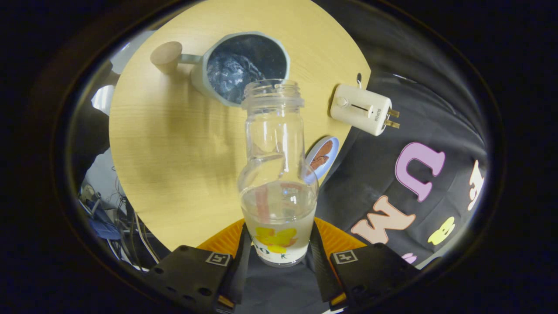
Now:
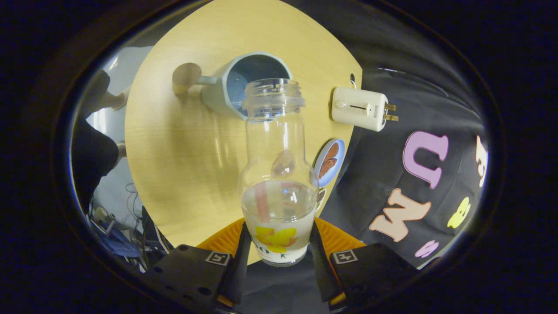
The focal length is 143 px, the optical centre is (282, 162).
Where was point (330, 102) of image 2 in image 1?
[331, 98]
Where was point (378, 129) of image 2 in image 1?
[377, 133]
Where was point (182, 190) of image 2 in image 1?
[162, 173]
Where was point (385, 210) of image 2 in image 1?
[369, 215]
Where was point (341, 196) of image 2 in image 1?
[327, 195]
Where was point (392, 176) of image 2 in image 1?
[382, 183]
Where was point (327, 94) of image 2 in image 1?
[329, 90]
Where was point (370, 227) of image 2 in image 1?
[352, 230]
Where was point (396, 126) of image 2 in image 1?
[395, 133]
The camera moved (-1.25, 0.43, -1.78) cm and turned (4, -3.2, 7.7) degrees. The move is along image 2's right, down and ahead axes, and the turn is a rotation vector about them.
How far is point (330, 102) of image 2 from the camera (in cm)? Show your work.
Match in image 1: (331, 98)
Lens distortion: too large to triangulate
Depth ~ 40.9 cm
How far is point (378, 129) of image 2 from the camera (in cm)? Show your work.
Match in image 1: (377, 133)
Lens distortion: too large to triangulate
Depth ~ 34.6 cm
